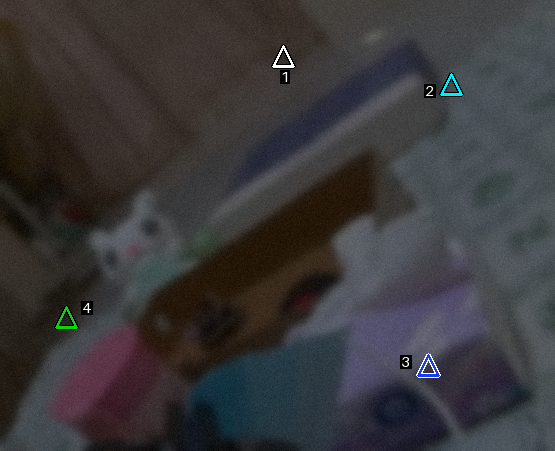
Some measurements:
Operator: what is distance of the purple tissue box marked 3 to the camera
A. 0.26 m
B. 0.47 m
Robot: A. 0.26 m
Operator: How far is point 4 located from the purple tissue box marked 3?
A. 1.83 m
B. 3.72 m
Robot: A. 1.83 m
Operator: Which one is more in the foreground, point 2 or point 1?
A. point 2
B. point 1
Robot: A. point 2
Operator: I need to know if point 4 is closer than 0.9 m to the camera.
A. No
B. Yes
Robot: A. No
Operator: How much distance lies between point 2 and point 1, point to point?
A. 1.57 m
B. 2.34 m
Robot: A. 1.57 m
